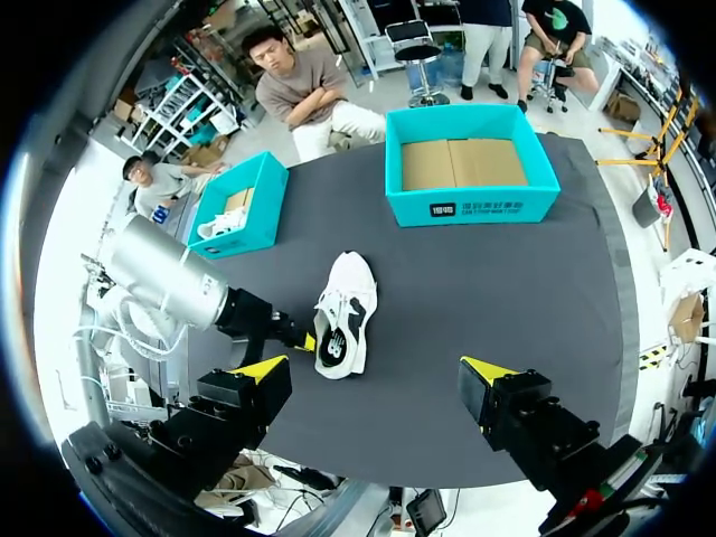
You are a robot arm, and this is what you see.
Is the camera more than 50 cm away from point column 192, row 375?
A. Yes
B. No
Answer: A
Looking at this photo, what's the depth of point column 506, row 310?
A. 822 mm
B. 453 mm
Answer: B
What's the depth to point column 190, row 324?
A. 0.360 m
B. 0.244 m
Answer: B
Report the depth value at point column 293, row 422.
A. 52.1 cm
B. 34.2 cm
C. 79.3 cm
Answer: A
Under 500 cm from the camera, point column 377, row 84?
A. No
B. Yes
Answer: B
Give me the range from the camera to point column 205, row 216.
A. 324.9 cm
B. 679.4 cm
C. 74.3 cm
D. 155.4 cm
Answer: C
